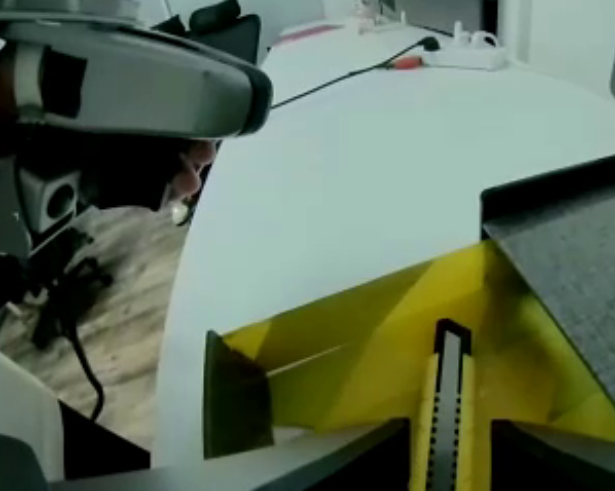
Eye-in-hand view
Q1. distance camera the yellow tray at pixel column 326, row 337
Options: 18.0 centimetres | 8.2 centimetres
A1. 18.0 centimetres

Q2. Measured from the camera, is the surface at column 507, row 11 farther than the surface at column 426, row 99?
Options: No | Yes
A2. Yes

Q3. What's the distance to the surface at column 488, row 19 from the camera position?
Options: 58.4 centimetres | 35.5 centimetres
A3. 58.4 centimetres

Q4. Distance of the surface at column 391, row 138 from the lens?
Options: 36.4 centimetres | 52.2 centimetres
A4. 36.4 centimetres

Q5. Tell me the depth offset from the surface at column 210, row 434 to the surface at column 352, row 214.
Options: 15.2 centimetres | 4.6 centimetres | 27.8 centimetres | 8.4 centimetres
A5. 15.2 centimetres

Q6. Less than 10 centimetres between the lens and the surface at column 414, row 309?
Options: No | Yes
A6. No

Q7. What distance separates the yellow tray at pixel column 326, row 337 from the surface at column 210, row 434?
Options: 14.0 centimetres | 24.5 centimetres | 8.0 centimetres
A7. 8.0 centimetres

